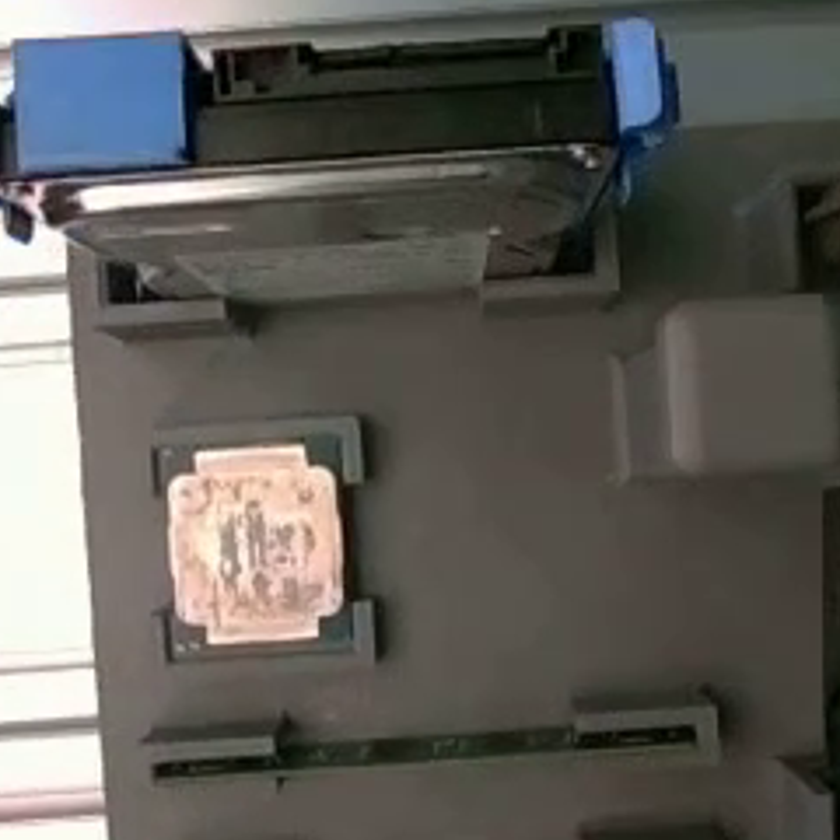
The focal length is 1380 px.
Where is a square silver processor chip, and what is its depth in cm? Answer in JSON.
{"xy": [257, 537], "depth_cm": 34.9}
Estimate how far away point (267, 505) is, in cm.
34.9
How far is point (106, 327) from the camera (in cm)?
32.8
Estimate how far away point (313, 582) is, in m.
0.349
